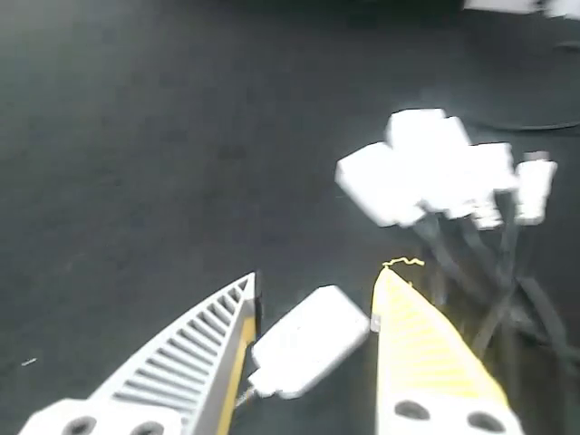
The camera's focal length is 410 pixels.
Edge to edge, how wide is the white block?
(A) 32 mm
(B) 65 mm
(A)
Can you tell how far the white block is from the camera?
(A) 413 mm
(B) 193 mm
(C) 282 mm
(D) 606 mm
(B)
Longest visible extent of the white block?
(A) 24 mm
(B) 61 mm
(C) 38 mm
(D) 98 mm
(B)
